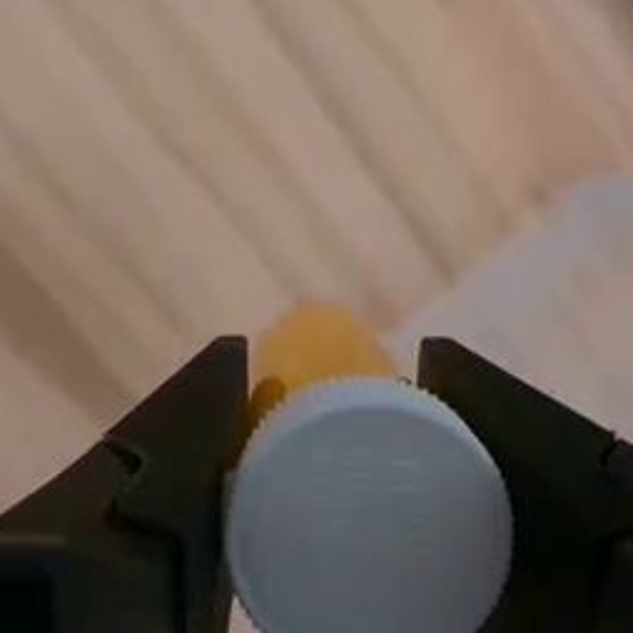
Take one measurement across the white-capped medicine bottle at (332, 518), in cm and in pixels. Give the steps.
Physical size ≈ 2.5 cm
Edge pixels: (245, 606), (444, 407)
Size in the image = sqrt((444 - 245)^2 + (606 - 407)^2) = 281 px
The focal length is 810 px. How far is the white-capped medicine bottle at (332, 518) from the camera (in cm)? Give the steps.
Distance = focal length * physical size / size in the image = 810 * 2.5 / 281 = 7.2 cm
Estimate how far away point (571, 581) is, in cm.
6.6
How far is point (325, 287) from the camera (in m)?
0.296
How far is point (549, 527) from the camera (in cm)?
6.9
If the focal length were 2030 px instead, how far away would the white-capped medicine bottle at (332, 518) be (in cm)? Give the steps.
Distance = focal length * physical size / size in the image = 2030 * 2.5 / 281 = 18.1 cm
